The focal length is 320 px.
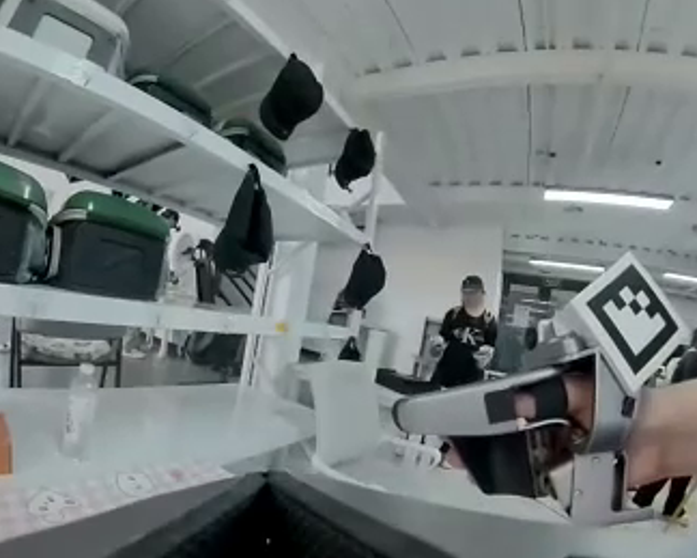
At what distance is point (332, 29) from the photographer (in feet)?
6.44

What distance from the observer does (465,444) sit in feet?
0.73

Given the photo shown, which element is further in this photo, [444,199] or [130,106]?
[444,199]

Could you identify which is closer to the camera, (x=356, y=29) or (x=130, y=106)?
(x=130, y=106)

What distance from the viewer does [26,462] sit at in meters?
0.39

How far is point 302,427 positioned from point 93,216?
1050 millimetres

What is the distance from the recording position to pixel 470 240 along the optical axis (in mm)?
4945

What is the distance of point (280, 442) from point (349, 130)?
126.7 cm

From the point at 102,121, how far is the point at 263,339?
140.6cm

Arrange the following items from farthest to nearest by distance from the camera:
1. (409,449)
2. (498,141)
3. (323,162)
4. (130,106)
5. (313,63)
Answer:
(498,141) > (313,63) > (323,162) > (409,449) > (130,106)

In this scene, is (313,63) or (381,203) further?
(381,203)

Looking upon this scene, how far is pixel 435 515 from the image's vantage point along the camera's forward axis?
71 mm

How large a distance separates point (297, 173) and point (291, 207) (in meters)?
0.88

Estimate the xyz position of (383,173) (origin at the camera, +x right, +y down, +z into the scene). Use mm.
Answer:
(395, -1106, 3446)

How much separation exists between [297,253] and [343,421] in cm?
95.1

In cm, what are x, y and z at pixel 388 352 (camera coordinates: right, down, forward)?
(62.8, 110.7, 497.5)

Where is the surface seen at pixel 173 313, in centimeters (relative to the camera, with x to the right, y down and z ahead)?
(-37.9, 7.3, 63.3)

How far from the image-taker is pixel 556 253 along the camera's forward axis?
5254mm

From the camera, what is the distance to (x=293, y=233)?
5.085 ft

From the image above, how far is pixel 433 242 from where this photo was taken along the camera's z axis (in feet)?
16.65

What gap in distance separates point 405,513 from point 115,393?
1.30 m

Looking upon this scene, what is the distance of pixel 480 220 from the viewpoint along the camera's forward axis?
16.169ft

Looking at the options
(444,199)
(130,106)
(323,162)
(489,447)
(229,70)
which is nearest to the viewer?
(489,447)
